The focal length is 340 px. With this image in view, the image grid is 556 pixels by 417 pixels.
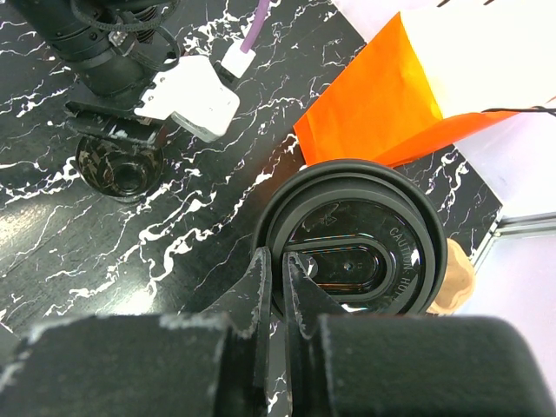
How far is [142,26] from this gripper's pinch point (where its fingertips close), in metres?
0.195

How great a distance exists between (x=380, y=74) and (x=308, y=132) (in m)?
0.180

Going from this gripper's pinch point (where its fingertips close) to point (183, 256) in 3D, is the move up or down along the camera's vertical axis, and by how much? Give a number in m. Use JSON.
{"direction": "down", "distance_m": 0.041}

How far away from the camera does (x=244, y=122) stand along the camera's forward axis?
527mm

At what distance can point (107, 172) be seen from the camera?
0.449 m

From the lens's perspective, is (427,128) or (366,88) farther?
(366,88)

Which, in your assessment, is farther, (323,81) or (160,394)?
(323,81)

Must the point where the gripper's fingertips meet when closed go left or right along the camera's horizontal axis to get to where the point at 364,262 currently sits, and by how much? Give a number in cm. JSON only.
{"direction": "right", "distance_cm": 3.8}

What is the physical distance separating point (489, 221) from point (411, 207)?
0.642m

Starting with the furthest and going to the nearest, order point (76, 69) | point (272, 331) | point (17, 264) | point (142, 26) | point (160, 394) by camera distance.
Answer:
point (272, 331)
point (17, 264)
point (76, 69)
point (142, 26)
point (160, 394)

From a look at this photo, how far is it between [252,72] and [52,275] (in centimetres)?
40.4

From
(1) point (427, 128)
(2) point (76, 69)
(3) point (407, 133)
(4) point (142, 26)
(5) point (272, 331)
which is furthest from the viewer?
(5) point (272, 331)

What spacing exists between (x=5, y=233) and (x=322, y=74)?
1.697 feet

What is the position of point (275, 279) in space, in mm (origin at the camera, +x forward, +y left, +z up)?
(144, 2, -28)

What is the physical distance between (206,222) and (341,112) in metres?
0.237

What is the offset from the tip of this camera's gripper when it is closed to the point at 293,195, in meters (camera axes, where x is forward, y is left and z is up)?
(-0.002, -0.007, 0.026)

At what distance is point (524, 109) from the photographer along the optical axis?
33.0 cm

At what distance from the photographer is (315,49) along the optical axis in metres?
0.595

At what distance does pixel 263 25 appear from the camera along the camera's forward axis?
0.567 m

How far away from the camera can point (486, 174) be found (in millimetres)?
674

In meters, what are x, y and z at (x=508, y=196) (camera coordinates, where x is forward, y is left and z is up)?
(0.677, -0.457, 0.031)

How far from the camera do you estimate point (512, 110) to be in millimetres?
320

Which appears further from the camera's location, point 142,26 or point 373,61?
point 373,61

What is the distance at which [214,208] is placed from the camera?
490 millimetres

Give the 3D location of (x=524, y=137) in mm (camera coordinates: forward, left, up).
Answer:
(571, -412, 127)

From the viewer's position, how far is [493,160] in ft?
2.104

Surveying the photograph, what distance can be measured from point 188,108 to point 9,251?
311 mm
